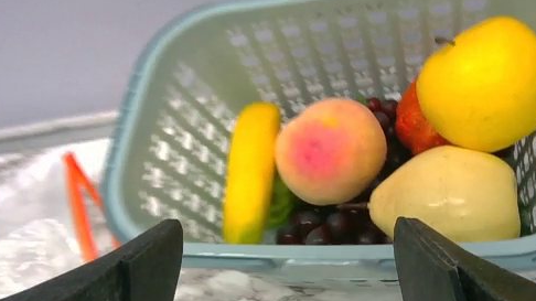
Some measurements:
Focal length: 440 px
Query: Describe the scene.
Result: A pale grey-green basket with small holes in its sides holds a banana, a peach, dark grapes, a pear-shaped fruit and other round fruit. Two dark gripper fingers reach in from the bottom edge. To the left, a thin orange object lies on a blurry pale background.
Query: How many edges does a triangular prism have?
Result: Nine edges
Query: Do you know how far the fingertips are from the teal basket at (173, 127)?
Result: 8.2 in
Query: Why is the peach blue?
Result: The peach isn't blue; it is pinkish orange with some yellow.
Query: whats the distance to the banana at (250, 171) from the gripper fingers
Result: 7.0 in
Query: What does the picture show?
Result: It shows a basket of assorted fruit seen from a gripper's camera.
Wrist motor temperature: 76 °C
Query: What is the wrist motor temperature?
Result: The wrist motor temperature is 76 °C.
